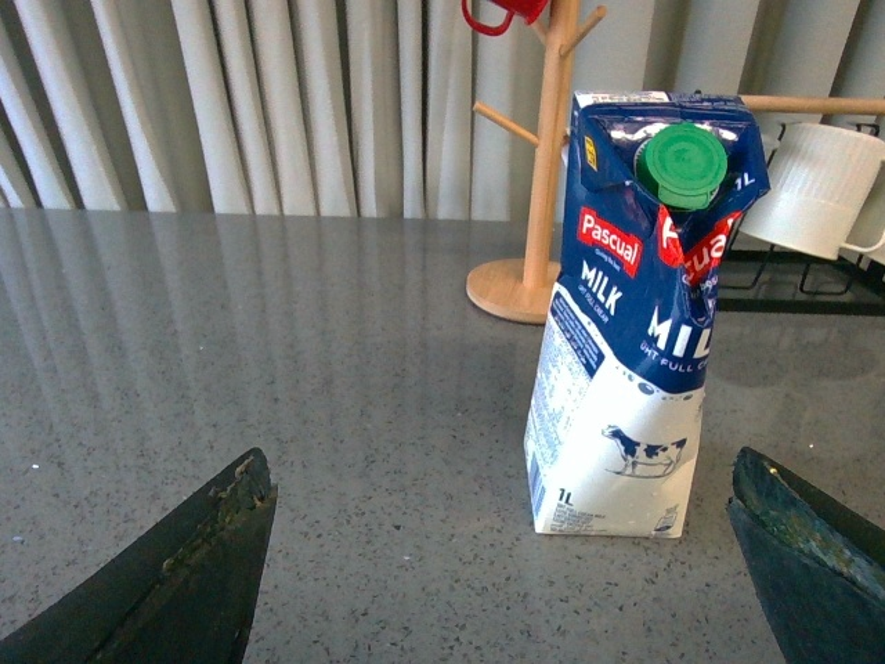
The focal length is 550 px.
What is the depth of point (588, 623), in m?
0.24
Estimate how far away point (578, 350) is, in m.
0.25
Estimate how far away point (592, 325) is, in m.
0.25
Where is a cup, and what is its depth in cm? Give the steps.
Location: (824, 166)
Opposite edges: (807, 254), (843, 129)
Size in pixels = sqrt((843 - 807)**2 + (254 - 129)**2) = 130 px
Actual size ~ 9.9 cm
Depth = focal length * actual size / size in pixels = 550 * 9.9 / 130 = 41.9 cm
